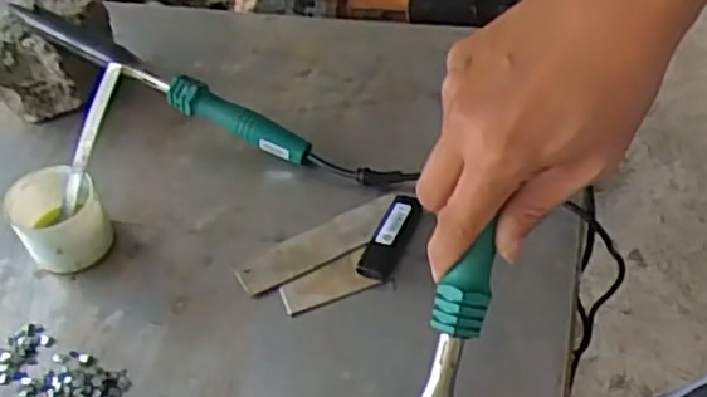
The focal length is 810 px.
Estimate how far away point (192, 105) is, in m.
0.66
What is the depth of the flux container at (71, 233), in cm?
62.3
